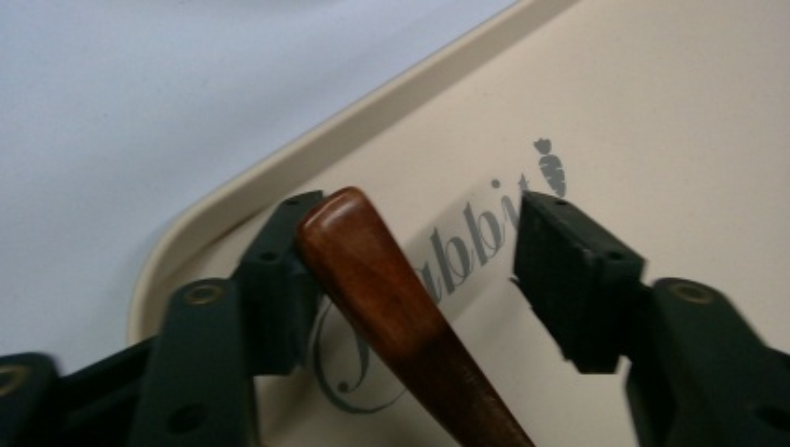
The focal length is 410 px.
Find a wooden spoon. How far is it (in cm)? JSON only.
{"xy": [401, 315], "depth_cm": 8.0}
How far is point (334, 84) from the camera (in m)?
0.12
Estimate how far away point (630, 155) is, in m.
0.14
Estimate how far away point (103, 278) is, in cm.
9.9
